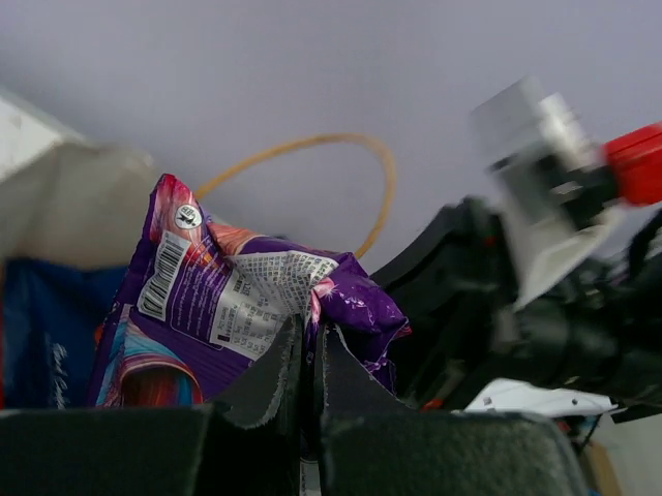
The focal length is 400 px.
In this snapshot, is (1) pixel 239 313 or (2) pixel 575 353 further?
(2) pixel 575 353

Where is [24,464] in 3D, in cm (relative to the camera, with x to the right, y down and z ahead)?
(-2.4, 1.6, 3.0)

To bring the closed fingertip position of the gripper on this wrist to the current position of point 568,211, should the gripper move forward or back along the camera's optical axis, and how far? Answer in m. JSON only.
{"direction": "back", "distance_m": 0.022}

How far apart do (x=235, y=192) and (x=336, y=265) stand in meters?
0.502

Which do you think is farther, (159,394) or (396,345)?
(396,345)

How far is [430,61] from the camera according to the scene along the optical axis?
1.493ft

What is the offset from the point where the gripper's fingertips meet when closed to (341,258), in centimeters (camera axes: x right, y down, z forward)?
(1.0, -2.2, -1.2)

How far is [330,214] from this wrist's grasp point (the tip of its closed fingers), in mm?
480

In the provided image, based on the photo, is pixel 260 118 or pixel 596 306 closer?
pixel 596 306

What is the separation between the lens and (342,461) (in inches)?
1.21

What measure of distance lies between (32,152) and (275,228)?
323 millimetres

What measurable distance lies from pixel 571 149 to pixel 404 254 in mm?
98

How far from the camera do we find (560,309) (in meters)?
0.182

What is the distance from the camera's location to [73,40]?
18.47 inches

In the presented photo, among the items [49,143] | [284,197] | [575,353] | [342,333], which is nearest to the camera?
[342,333]

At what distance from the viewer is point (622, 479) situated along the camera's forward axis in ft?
6.812

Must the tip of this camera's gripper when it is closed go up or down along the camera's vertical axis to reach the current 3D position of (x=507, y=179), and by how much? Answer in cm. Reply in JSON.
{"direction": "up", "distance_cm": 4.7}

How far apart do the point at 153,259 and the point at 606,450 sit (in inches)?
108.10

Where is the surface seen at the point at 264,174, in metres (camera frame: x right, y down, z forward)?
(-0.105, -0.111, 0.578)

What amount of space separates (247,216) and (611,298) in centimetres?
52.4

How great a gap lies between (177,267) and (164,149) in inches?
18.50

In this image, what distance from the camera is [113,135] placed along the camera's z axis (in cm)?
54.5

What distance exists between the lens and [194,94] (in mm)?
504

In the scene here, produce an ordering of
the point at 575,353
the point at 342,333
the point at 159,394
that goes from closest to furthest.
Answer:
the point at 342,333
the point at 159,394
the point at 575,353

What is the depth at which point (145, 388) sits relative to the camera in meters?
0.148

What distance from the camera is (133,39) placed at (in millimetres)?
464

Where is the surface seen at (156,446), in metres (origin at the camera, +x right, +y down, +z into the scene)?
(-0.014, 0.015, 0.031)
